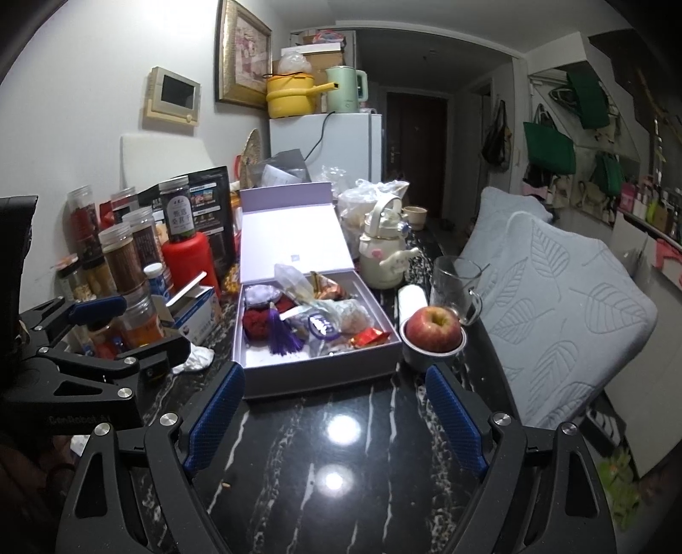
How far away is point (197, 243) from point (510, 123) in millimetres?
2335

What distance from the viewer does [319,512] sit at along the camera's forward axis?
19.3 cm

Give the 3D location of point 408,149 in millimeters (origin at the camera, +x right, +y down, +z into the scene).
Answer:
(1074, -2065, 3346)

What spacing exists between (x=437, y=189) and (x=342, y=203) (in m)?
3.569

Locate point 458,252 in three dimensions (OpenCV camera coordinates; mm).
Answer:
(1336, -411, 2609)

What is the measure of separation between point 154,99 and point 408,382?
32.52 inches

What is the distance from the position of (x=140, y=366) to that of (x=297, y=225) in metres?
0.510

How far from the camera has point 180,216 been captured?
0.396 metres

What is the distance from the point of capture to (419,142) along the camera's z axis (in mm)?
3259

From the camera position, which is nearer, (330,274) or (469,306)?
(469,306)

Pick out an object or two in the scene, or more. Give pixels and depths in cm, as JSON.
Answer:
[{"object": "lilac box", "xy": [316, 375], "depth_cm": 32.4}]

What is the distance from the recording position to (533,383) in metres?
0.357

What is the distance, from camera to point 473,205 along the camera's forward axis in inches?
110.29

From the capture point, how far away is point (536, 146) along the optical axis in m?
1.196

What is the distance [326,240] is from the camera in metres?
0.553

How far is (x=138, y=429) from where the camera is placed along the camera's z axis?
0.064m

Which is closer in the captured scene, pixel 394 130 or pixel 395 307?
pixel 395 307

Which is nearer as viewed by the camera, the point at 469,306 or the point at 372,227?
the point at 469,306
